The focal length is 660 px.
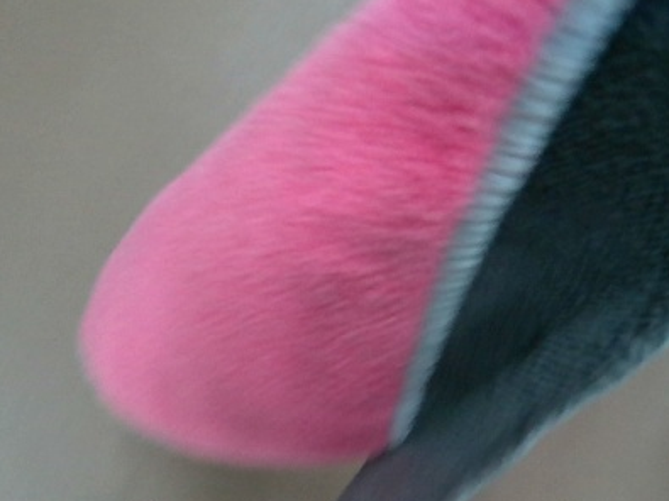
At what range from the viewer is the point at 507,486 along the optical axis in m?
0.433

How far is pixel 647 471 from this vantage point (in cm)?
48.1

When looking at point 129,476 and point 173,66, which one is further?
point 173,66

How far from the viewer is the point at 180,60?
468 mm

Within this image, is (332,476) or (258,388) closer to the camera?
(258,388)

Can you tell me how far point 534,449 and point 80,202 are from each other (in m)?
0.341

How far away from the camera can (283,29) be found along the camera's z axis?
20.26 inches

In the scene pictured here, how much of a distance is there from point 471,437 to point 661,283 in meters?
0.065

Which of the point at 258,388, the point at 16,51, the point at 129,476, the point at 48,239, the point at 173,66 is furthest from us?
the point at 173,66

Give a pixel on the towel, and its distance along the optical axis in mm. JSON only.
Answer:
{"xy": [410, 251], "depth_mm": 154}

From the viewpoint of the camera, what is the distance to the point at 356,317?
167 mm

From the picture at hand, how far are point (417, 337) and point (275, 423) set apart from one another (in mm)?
54

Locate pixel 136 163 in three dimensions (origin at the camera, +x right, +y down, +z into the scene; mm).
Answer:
(-123, -54, 427)

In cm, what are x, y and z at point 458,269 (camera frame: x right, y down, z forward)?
(2.9, 0.5, 15.4)

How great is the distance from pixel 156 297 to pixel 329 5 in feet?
1.363

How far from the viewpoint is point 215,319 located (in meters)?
0.180

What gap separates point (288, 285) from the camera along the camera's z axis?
167 mm

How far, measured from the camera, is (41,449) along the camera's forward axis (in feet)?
1.139
